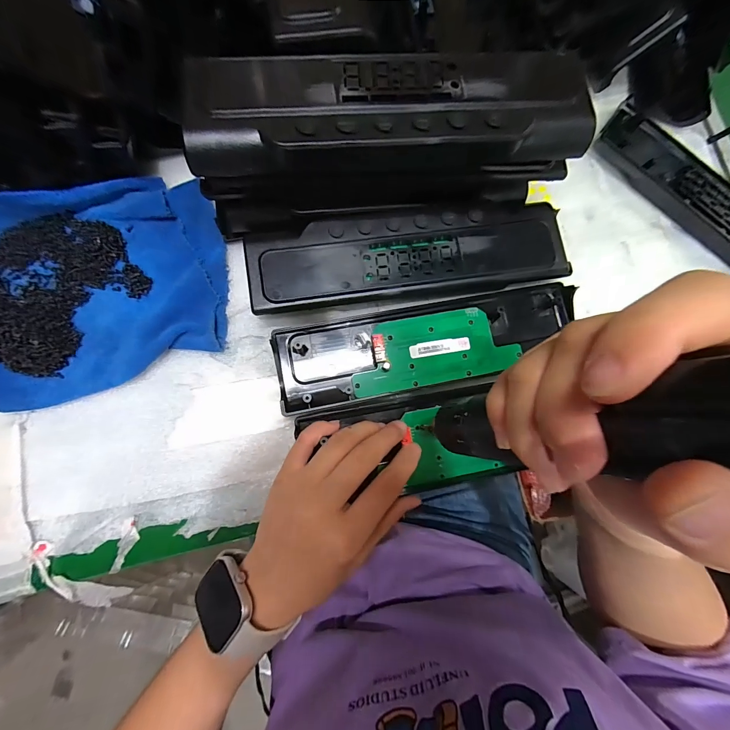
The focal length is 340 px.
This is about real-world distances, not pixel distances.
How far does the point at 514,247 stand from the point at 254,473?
260mm

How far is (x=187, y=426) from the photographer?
249 mm

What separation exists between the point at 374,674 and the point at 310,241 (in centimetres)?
30.2

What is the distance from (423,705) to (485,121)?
0.345m

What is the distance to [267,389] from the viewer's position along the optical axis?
0.261m

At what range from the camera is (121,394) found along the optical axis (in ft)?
0.828

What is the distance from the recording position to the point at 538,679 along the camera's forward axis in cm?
19.7

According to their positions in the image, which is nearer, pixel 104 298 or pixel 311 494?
pixel 311 494

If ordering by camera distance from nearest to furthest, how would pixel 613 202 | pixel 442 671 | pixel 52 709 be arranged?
pixel 442 671, pixel 613 202, pixel 52 709

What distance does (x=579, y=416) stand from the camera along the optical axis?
0.335 feet

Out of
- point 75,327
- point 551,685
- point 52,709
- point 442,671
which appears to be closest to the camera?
point 551,685

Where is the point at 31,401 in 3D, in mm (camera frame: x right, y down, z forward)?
(-237, 26, 242)

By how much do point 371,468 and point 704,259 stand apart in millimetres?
372

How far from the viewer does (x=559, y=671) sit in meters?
0.202

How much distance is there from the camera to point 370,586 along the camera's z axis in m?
0.323

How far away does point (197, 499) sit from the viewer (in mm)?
251

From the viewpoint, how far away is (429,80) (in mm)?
201

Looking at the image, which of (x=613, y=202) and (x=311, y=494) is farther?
(x=613, y=202)

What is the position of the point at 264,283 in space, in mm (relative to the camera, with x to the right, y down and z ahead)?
(-72, -58, 243)

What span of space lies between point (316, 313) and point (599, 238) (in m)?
0.266

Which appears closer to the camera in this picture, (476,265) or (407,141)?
(407,141)

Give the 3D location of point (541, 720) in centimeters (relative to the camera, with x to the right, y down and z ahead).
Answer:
(9.2, 18.4, 17.6)

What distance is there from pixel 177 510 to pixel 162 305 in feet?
0.498
